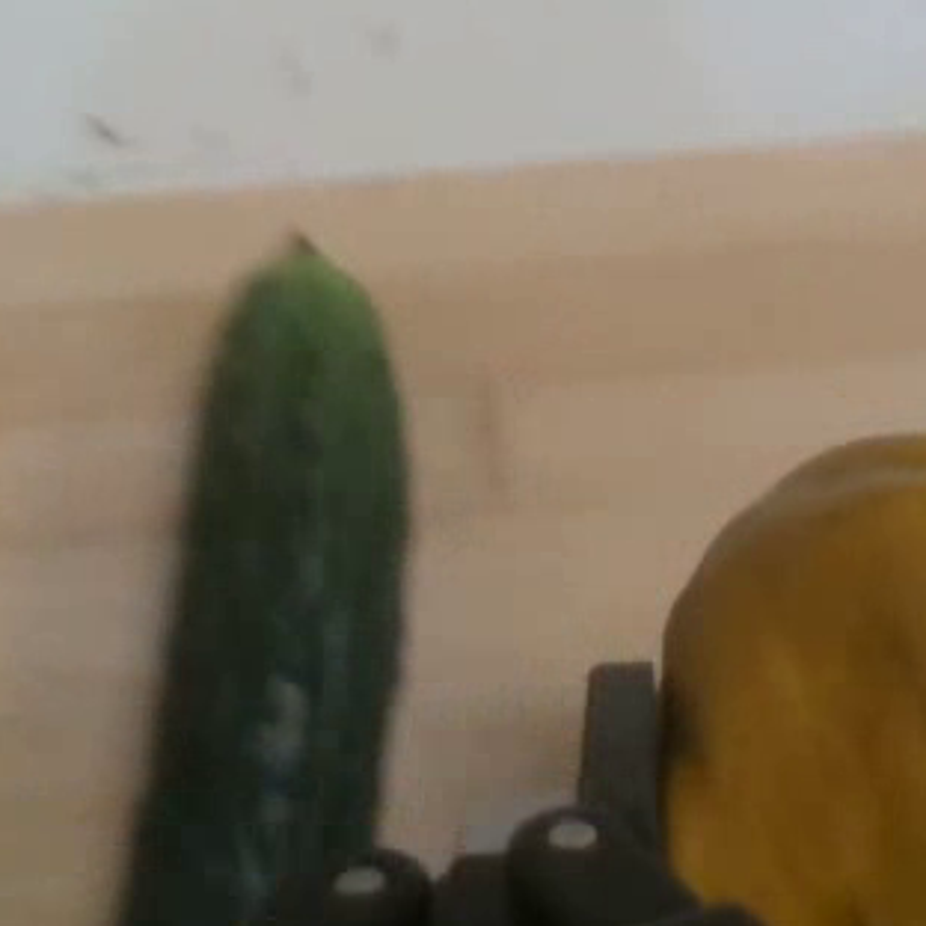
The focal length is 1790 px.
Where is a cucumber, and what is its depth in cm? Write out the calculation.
Location: (286, 615)
Opposite edges: (164, 687), (386, 725)
Span in the image = √((386 - 164)² + (725 - 687)²) = 225 px
Physical span ≈ 3.7 cm
Depth = focal length × physical span / span in the image = 1790 × 3.7 / 225 = 29.4 cm
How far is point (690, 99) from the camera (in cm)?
35.3
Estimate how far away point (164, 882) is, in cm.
28.2
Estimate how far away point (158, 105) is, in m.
0.36
